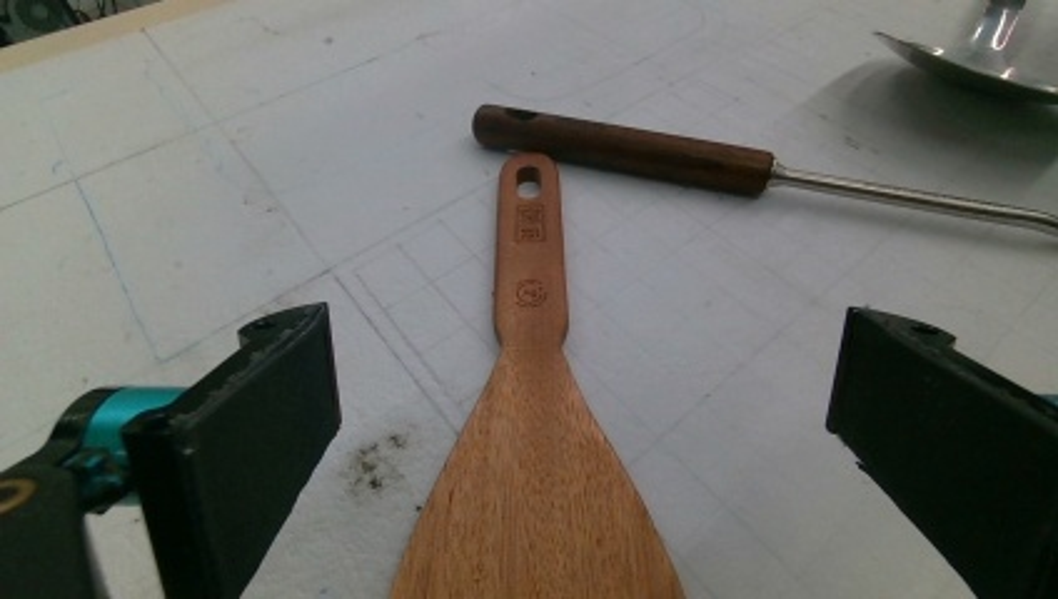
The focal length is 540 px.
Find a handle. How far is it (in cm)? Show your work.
Location: (674, 158)
Edges: (472, 125), (770, 175)
Span in pixels = sqrt((770 - 472)^2 + (175 - 125)^2) = 302 px
Real span: about 12.6 cm
Depth = focal length * real span / span in pixels = 540 * 12.6 / 302 = 22.5 cm
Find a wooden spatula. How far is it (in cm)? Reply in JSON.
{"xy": [535, 530], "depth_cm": 13.8}
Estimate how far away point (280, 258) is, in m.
0.207
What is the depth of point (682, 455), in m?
0.155
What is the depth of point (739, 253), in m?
0.202
